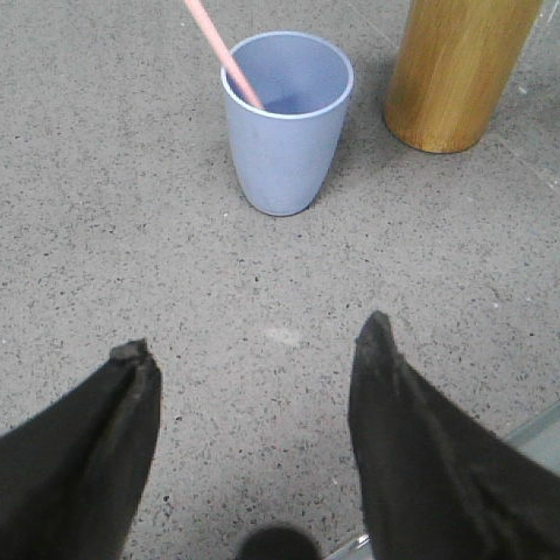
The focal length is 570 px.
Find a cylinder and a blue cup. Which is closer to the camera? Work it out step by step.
Cylinder: pixel (460, 47), depth ~ 37.5 cm
Blue cup: pixel (284, 145), depth ~ 33.5 cm
Comparison: 33.5 < 37.5
Closer: blue cup
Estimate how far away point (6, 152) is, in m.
0.443
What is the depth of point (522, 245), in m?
0.401
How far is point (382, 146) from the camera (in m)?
0.454
